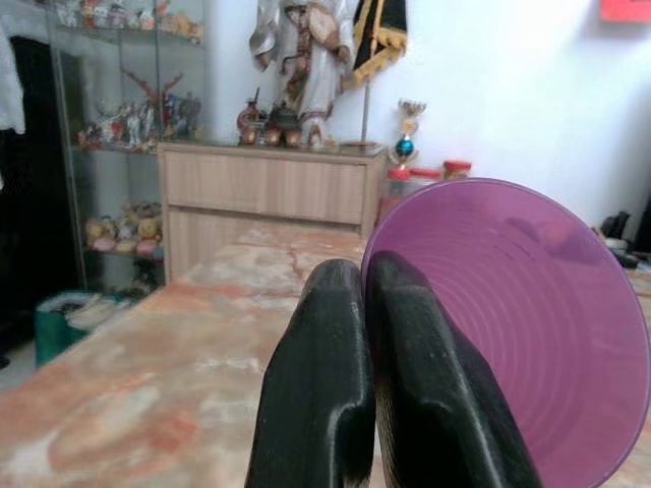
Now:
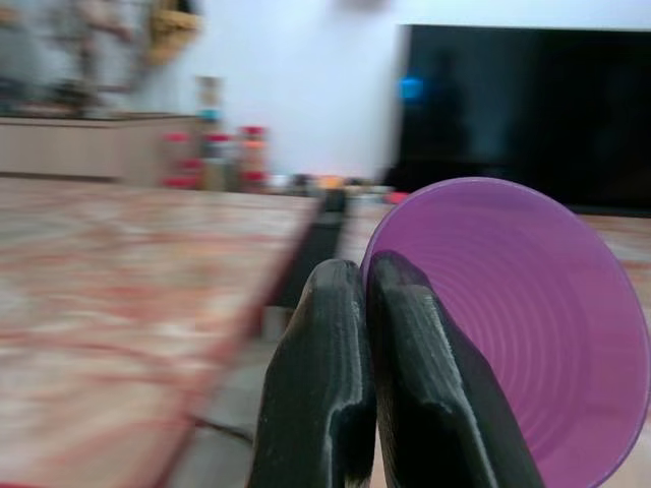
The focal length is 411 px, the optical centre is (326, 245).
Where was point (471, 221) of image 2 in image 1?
moved
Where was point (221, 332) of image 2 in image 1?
out of view
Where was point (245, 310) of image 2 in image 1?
hidden
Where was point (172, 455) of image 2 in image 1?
out of view
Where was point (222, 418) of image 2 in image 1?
out of view
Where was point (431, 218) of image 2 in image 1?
moved
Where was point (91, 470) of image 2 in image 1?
out of view
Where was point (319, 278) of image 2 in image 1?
on the gripper
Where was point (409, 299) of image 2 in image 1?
on the gripper
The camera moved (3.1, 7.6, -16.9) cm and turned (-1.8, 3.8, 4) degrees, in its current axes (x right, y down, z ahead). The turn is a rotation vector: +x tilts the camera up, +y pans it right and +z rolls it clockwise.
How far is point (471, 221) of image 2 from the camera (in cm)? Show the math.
Same point in image 1: it moved, so can't triangulate
Estimated depth ≈ 12.0 cm
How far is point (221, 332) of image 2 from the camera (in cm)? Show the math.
Same point in image 1: out of view, so can't triangulate
Estimated depth ≈ 41.0 cm
